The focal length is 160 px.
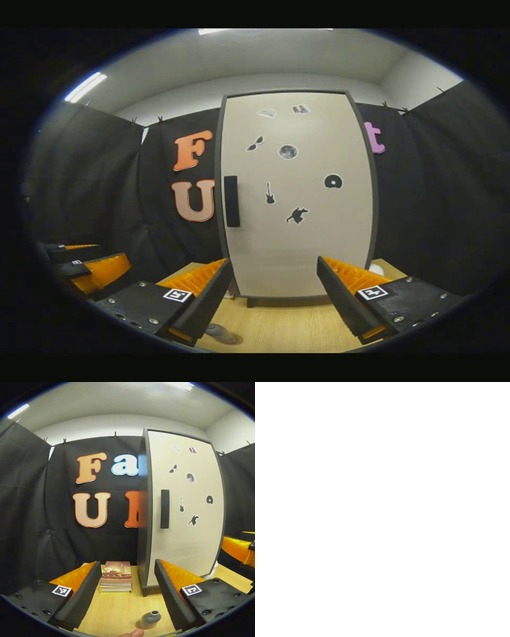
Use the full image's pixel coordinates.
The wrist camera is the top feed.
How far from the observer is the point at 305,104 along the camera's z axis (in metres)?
0.310

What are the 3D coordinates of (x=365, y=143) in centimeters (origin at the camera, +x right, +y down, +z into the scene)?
(24.1, -13.0, 27.7)

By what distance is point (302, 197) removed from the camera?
301 mm

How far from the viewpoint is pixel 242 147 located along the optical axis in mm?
329

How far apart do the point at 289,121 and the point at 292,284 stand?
41.2 cm

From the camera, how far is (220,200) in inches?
12.93

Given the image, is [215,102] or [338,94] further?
[215,102]

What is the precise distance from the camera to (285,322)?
0.265 meters

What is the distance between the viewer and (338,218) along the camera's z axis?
0.933 ft

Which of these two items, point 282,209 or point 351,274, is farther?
point 282,209

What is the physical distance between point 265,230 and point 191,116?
87.3 centimetres

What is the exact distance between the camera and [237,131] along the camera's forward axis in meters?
0.333

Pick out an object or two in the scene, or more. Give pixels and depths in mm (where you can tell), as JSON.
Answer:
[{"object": "small grey bottle", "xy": [217, 332]}, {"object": "black handle", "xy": [232, 200], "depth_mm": 316}, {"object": "cabinet", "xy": [298, 238], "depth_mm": 298}]

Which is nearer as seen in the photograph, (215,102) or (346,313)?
(346,313)

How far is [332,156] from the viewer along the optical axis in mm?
293

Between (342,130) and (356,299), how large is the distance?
35.2 cm

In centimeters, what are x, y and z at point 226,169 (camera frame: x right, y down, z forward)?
(-6.0, -5.1, 33.2)

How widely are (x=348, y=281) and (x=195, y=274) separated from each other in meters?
0.117
